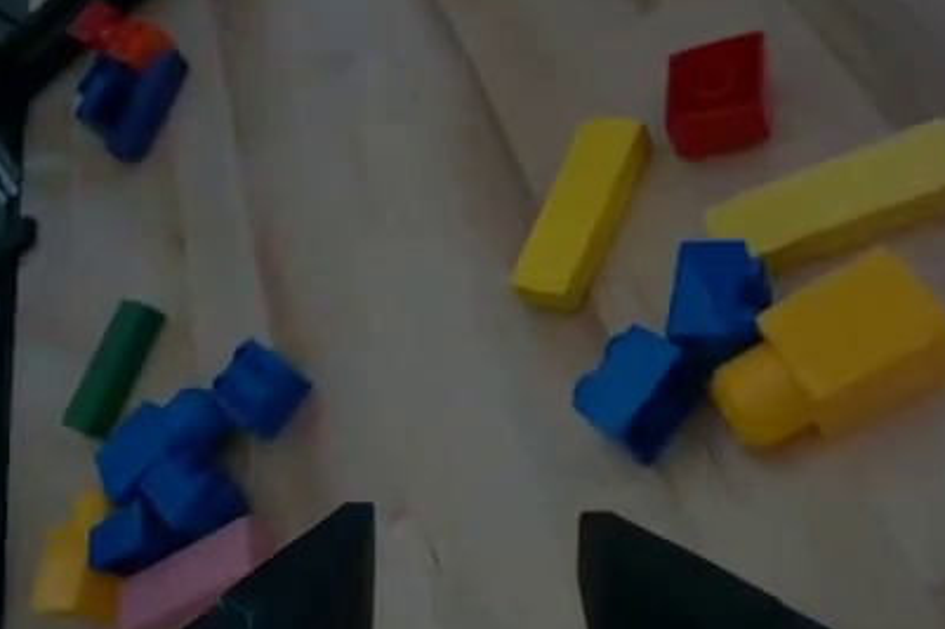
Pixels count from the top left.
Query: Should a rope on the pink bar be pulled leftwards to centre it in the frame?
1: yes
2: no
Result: 2
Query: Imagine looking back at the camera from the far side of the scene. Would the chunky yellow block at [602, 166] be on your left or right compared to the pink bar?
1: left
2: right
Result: 1
